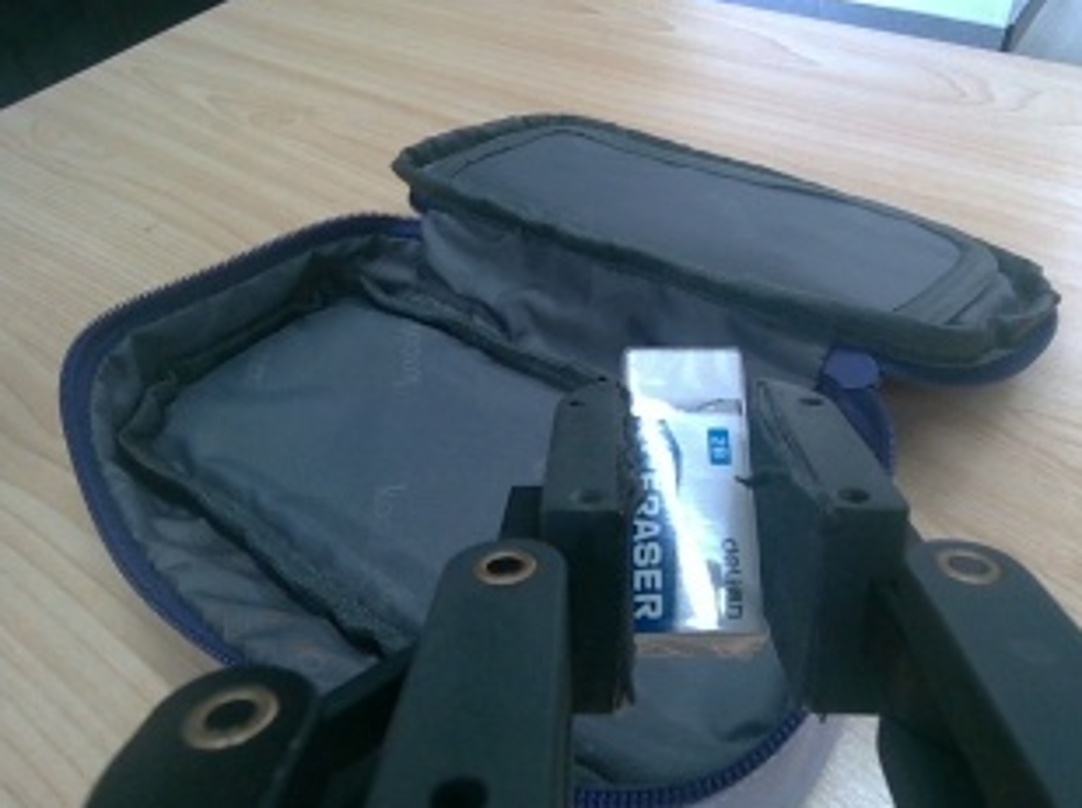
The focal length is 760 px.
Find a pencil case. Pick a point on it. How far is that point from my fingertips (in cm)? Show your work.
Where the fingertips would meet: pixel (685, 445), depth ~ 11.2 cm
Pencil case: pixel (309, 397), depth ~ 23.7 cm
Forward = object depth - fingertip depth = 23.7 - 11.2 = 12.5 cm
Right of the fingertips ~ -10.7 cm
Down from the fingertips ~ -0.8 cm
Total distance = sqrt(forward**2 + right**2 + down**2) = sqrt(12.5**2 + (-10.7)**2 + (-0.8)**2) = 16.5 cm
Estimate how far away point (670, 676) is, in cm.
17.1
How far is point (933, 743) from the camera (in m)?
0.066
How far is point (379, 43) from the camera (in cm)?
42.7
